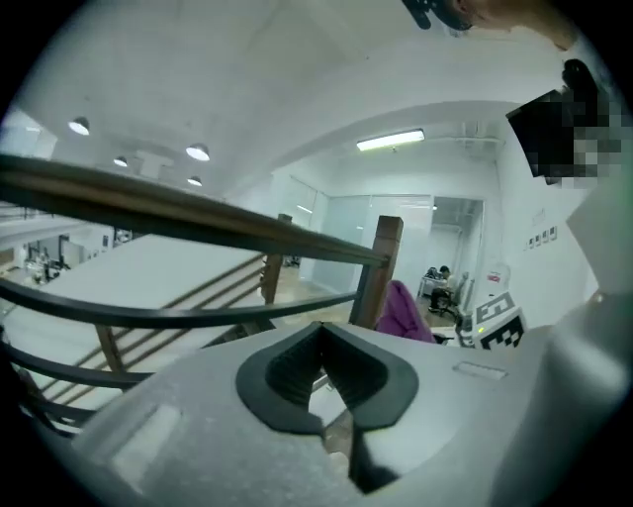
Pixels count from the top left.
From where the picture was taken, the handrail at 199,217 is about 20.1 centimeters away.
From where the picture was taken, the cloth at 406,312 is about 18.6 centimeters away.
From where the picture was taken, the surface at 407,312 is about 18.4 centimeters away.
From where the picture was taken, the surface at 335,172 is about 370.4 centimeters away.
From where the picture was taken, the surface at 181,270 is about 118.7 centimeters away.
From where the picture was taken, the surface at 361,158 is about 318.3 centimeters away.
